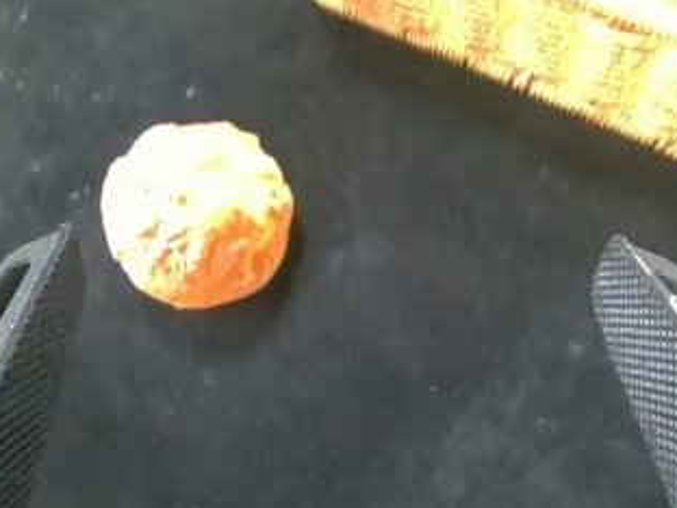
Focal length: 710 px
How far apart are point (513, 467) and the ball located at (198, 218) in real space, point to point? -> About 144 millimetres, straight-line.
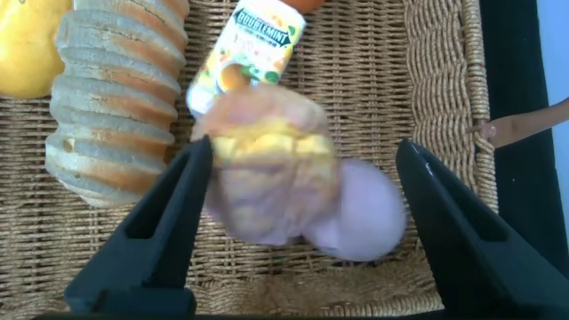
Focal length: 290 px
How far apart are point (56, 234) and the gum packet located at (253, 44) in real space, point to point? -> About 170 millimetres, straight-line.
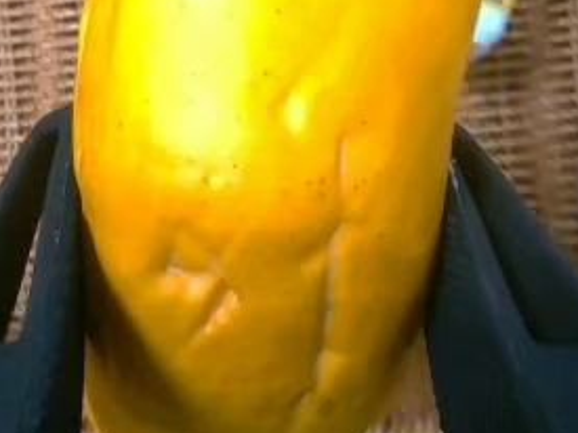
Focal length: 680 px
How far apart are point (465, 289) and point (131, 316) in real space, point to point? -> About 49 millimetres, straight-line.
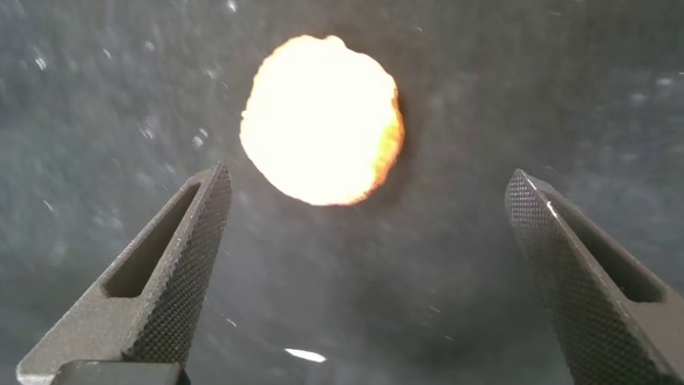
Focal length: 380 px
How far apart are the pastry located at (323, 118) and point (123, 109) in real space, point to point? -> About 130 millimetres, straight-line.
